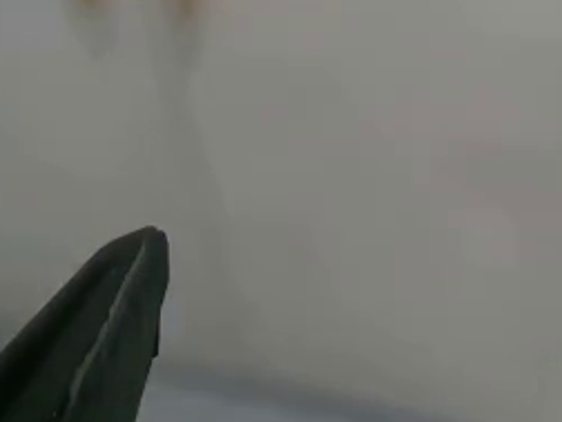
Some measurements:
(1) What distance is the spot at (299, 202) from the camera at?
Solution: 24.3 inches
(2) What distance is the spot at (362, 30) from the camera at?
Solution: 19.5 inches
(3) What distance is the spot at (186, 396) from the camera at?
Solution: 37.5 inches
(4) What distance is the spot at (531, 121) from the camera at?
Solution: 19.1 inches
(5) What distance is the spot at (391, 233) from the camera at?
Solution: 23.7 inches
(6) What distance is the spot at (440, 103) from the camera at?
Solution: 19.9 inches
